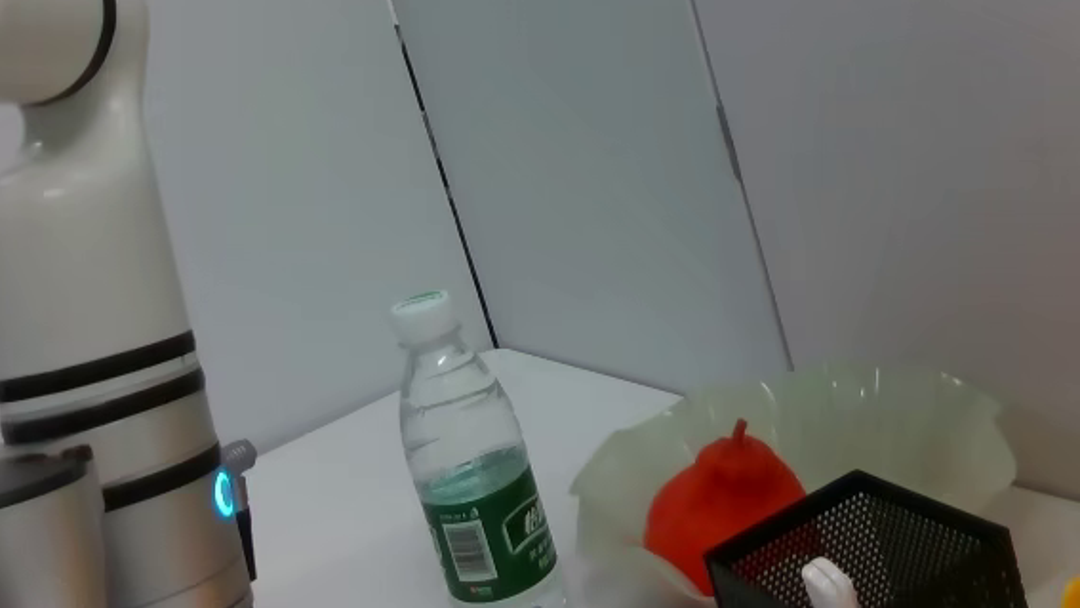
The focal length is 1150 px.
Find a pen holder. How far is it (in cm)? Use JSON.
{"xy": [861, 561], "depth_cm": 42.5}
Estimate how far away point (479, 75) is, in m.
0.94
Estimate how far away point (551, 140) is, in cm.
87.5
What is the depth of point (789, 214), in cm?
67.2
